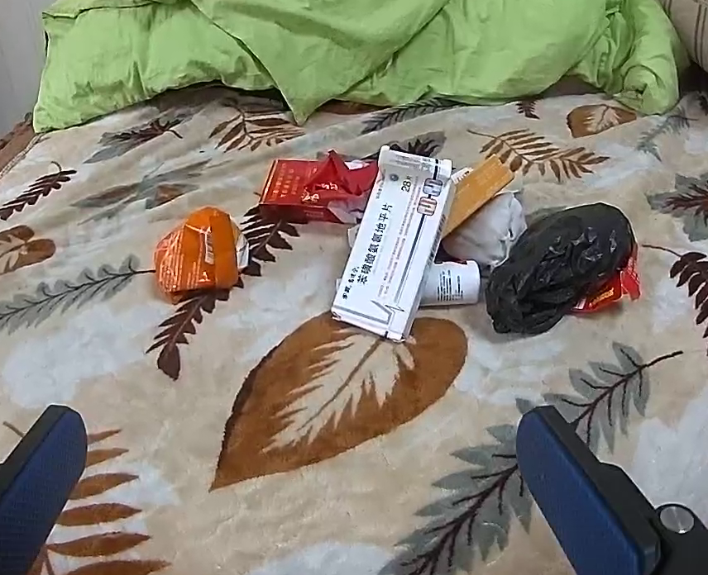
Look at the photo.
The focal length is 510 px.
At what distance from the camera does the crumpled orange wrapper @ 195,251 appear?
35.7 centimetres
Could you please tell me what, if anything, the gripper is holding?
Nothing
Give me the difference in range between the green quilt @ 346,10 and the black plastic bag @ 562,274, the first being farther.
33.7 centimetres
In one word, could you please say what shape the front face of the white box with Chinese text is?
Rectangular
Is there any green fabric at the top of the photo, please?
Yes, there is bright green fabric at the top.
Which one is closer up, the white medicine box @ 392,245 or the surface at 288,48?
The white medicine box @ 392,245
